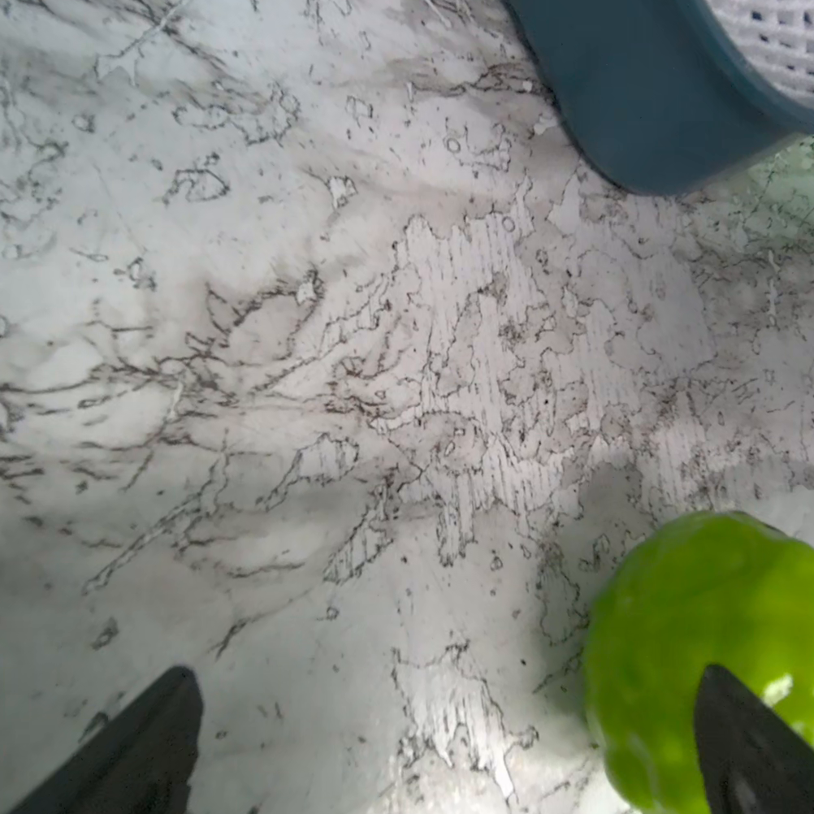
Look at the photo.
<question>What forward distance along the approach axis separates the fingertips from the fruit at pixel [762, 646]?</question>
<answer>Approx. 0.012 m</answer>
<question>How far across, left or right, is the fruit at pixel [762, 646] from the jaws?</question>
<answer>Right: 0.064 m</answer>
